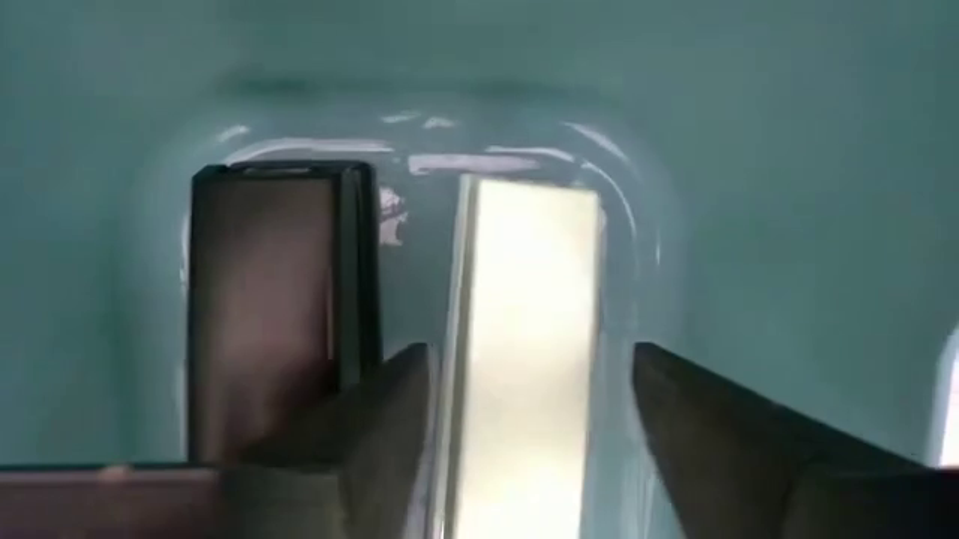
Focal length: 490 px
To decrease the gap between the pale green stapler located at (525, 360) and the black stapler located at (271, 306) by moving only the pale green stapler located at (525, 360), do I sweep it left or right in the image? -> Left
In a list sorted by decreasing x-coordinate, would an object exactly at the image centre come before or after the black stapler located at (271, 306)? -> Before
